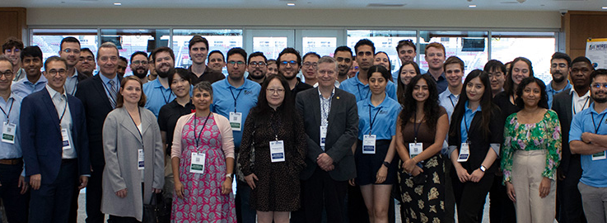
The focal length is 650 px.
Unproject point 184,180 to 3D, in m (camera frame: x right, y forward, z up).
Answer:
(-0.78, 4.29, -0.45)

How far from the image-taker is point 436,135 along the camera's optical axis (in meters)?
4.27

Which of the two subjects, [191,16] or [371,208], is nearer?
[371,208]

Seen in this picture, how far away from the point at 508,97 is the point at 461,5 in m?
8.19

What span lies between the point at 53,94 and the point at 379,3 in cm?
856

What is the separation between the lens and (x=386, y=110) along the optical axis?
4475 mm

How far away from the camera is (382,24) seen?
13311 millimetres

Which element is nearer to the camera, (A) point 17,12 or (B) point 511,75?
(B) point 511,75

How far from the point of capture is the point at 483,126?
4.16 meters

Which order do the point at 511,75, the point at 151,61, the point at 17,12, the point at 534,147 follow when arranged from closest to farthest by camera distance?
the point at 534,147 → the point at 511,75 → the point at 151,61 → the point at 17,12

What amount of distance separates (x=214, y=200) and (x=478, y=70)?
1945mm

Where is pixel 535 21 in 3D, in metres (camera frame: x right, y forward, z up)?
(4.80, 13.42, 1.84)

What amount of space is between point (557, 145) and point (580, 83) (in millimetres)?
834

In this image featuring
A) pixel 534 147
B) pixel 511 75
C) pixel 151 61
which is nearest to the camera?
pixel 534 147

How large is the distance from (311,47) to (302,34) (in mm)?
331

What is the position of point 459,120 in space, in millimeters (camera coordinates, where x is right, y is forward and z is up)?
(1041, 4308, -63)

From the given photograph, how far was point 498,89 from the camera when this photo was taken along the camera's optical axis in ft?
16.0

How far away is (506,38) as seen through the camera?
1374 centimetres

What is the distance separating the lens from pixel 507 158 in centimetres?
426

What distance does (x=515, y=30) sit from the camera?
44.4 feet

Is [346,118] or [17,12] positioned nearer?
[346,118]

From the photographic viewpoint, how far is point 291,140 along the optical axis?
14.1ft

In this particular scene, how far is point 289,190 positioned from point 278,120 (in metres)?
0.47
